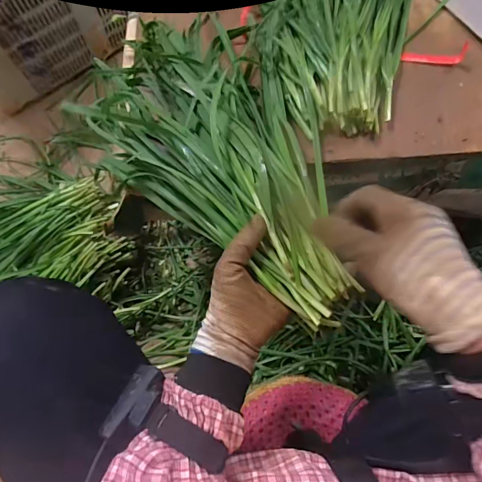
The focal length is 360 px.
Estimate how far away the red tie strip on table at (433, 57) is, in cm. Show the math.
Edges: (401, 60), (467, 50)
True span ≈ 8.3 cm
Span in pixels = √((467 − 401)² + (60 − 50)²) = 67 px
Depth = focal length × true span / span in pixels = 360 × 8.3 / 67 = 44.6 cm
